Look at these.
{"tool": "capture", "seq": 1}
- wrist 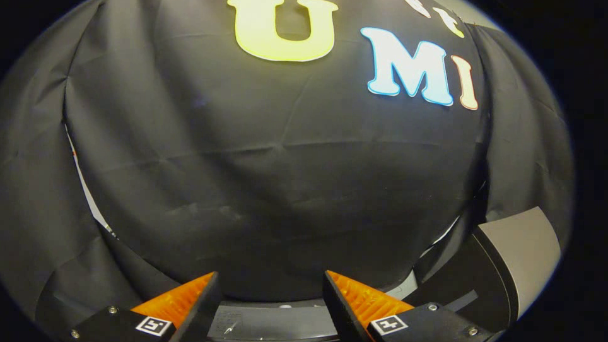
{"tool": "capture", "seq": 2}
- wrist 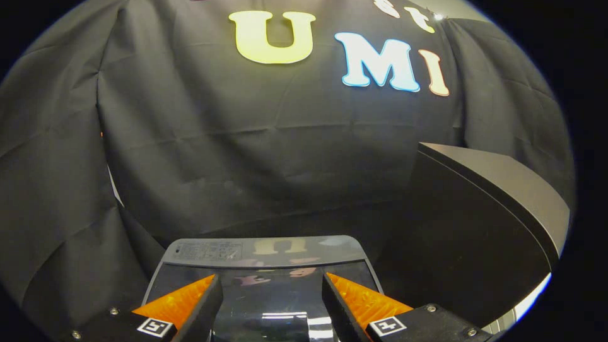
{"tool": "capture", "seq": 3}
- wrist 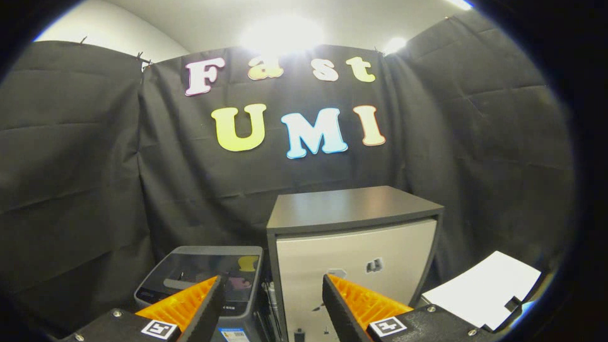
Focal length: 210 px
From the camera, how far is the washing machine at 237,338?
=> I'd estimate 12.4 inches.
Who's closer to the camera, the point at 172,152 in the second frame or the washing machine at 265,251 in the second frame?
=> Going with the washing machine at 265,251 in the second frame.
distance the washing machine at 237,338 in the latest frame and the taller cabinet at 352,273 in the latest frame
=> It comes to 13.3 inches.
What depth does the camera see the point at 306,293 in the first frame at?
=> I'd estimate 30.8 inches.
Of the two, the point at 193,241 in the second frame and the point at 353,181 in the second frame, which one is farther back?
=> The point at 353,181 in the second frame.
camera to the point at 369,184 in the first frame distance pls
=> Maybe 26.6 inches.
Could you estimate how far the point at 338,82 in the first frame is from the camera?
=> Looks like 21.5 inches.
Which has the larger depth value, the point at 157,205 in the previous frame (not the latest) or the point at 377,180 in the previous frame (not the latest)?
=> The point at 377,180 in the previous frame (not the latest) is more distant.
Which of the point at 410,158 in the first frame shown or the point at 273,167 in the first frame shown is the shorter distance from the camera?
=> The point at 273,167 in the first frame shown, it seems.
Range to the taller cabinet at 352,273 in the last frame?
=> About 14.6 inches.
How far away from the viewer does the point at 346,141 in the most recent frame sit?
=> It's 46.8 inches away.
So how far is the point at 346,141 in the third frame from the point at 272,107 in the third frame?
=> Roughly 19.2 inches in a straight line.
